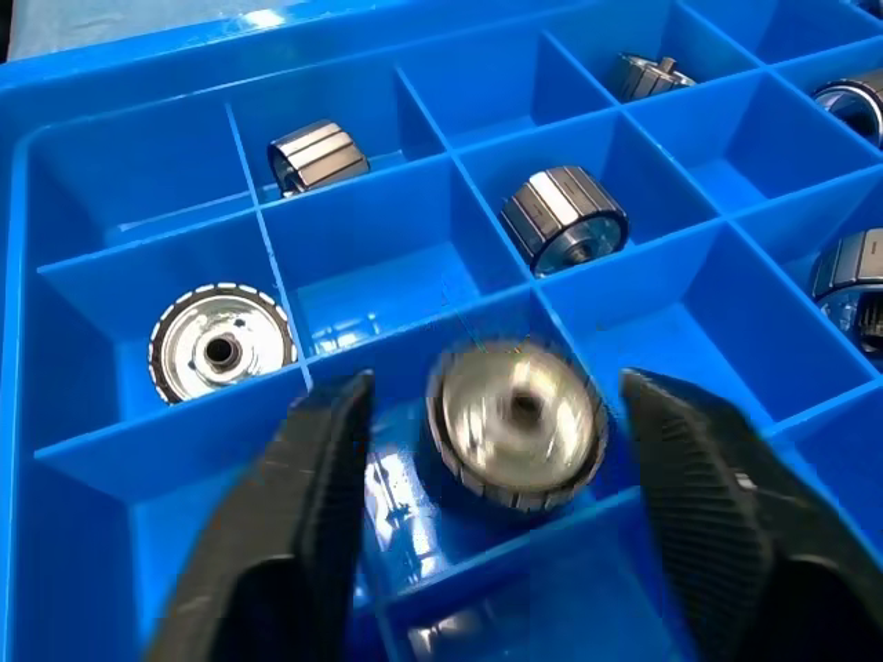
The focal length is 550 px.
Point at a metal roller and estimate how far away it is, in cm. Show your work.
Position in the image: (313, 157)
Edge pixels: (273, 169), (354, 143)
Span in the image = √((354 - 273)² + (169 - 143)²) = 85 px
Physical span ≈ 2.6 cm
Depth = focal length × physical span / span in the image = 550 × 2.6 / 85 = 16.8 cm
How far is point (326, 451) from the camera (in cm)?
7.2
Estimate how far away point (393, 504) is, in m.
0.130
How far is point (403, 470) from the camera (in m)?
0.135
